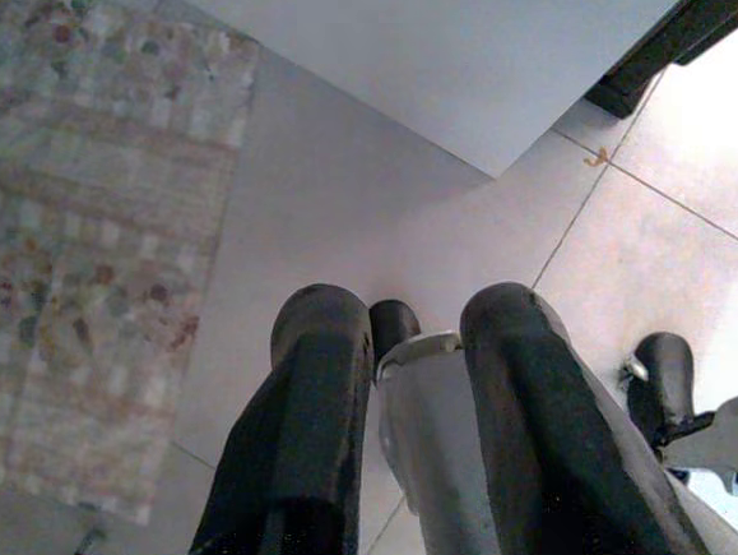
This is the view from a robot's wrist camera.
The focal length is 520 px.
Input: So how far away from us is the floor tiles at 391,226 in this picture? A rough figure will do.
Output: ~62 cm
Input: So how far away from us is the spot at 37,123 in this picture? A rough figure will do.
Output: ~65 cm
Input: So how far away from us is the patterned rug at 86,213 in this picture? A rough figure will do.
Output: ~64 cm
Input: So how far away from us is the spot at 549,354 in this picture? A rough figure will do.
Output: ~7 cm
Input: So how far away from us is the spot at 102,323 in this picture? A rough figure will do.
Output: ~64 cm
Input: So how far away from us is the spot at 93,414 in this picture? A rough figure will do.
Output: ~64 cm
